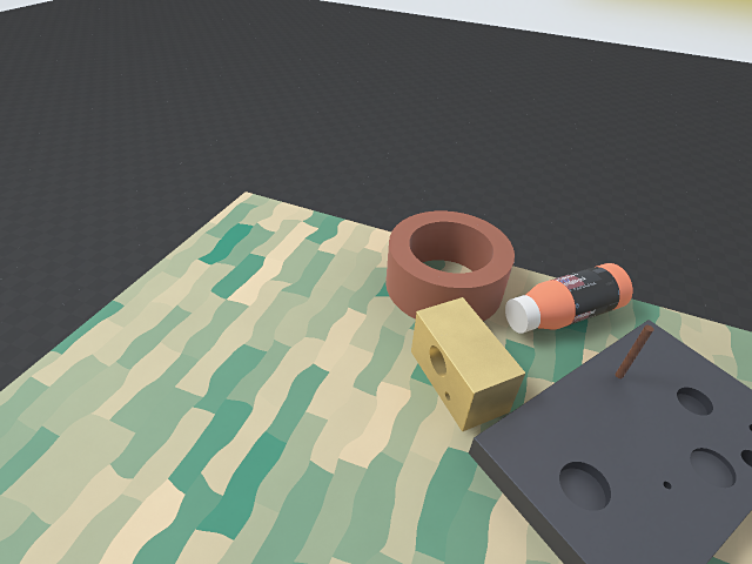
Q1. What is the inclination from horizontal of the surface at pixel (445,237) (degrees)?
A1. 90 deg

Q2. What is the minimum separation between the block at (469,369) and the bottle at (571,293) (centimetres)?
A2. 4.9 cm

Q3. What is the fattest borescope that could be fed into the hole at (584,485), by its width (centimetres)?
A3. 3.1 cm

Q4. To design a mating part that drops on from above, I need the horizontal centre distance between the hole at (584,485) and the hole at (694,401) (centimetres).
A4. 12.1 cm

